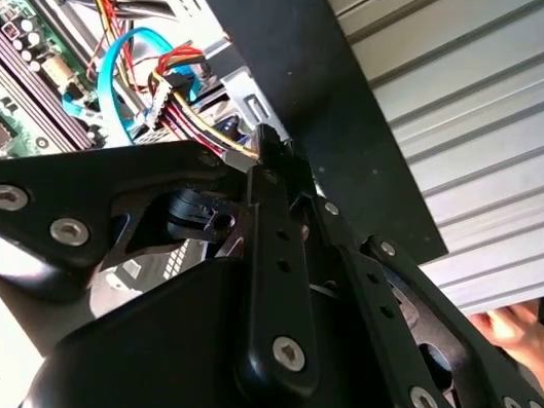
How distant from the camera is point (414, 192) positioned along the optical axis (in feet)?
0.57

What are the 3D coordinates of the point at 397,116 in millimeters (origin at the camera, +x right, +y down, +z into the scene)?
(103, -72, 339)

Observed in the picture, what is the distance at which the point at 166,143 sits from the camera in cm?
10.9

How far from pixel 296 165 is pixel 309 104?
2.6cm

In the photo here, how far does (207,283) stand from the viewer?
7.9 centimetres

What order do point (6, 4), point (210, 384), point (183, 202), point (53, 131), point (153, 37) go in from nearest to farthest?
point (210, 384) → point (183, 202) → point (153, 37) → point (6, 4) → point (53, 131)

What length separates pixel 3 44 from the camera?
0.964 ft

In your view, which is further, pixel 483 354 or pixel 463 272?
pixel 463 272

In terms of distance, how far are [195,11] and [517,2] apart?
0.26m

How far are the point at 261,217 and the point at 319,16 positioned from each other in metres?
0.08

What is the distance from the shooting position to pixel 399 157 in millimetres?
165

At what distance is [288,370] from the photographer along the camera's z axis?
0.06 meters

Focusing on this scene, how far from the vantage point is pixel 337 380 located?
0.244ft

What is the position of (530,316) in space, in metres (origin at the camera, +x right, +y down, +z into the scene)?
(0.336, 0.146, 0.551)

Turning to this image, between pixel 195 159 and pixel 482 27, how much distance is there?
279 millimetres

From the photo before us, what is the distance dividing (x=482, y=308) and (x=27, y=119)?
495mm

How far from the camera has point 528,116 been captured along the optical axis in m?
0.33

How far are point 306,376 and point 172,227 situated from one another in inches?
2.33

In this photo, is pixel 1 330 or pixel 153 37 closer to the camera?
pixel 1 330

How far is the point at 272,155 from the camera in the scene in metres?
0.14

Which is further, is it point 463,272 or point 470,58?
point 463,272

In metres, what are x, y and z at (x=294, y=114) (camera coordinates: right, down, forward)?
(0.009, -0.034, 0.156)

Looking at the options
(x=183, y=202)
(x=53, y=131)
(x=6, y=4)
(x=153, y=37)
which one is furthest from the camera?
(x=53, y=131)
